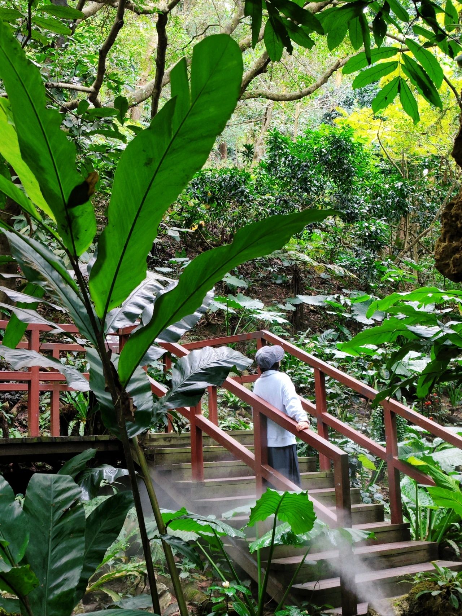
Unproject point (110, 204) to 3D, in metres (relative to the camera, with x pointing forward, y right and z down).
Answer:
(0.95, -0.21, -0.18)

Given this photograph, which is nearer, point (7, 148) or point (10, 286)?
point (7, 148)

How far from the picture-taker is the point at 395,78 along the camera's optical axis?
1.37 m

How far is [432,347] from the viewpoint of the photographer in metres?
1.69

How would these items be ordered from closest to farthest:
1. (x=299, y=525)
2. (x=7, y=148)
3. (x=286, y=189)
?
(x=7, y=148) < (x=299, y=525) < (x=286, y=189)

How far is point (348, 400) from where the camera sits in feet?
23.8

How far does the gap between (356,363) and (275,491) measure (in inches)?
210

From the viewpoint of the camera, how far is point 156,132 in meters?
0.90

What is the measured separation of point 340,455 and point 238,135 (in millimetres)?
16942

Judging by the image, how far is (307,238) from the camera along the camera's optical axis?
11.3 m

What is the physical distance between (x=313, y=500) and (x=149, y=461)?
1419 mm

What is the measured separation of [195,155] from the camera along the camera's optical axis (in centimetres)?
93

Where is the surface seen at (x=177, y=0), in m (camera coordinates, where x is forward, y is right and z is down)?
(5.41, -0.54, -3.10)

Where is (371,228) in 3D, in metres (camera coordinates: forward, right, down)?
(10.90, 2.85, -1.61)

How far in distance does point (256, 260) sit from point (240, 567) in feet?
26.0

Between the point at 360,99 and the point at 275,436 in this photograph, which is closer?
the point at 275,436

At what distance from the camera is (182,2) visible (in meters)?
14.0

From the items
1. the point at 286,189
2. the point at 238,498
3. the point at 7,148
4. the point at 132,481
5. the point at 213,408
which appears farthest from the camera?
the point at 286,189

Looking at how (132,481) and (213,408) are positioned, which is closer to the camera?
(132,481)

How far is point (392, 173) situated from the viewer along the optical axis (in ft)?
41.2

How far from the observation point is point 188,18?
582 inches

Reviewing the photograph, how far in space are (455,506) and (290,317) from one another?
24.0 feet

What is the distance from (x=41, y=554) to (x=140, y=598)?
33 centimetres
